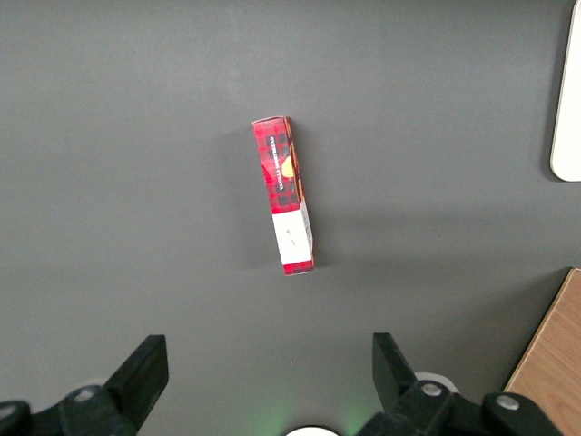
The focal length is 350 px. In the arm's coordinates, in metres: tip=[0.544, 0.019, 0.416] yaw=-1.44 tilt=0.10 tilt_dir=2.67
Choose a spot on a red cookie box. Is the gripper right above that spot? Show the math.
Red cookie box: at (285, 195)
Going straight down, the gripper lands at: (296, 203)
Gap right in the image ≈ -0.015 m
Gap up in the image ≈ 0.011 m
Image right, in the arm's axes = (cos(yaw), sin(yaw)) = (cos(-1.44), sin(-1.44)) = (0.130, -0.991)
Image up, in the arm's axes = (-sin(yaw), cos(yaw)) = (0.991, 0.130)
Move = gap right · image right + gap up · image up = -0.015 · (0.130, -0.991) + 0.011 · (0.991, 0.130) = (0.009, 0.016) m
Goal = tip + move = (0.544, 0.019) + (0.009, 0.016) = (0.553, 0.035) m
Length of the move = √(0.009² + 0.016²) = 0.018 m
Lined up (within 0.02 m)? 0.018 < 0.02, so yes
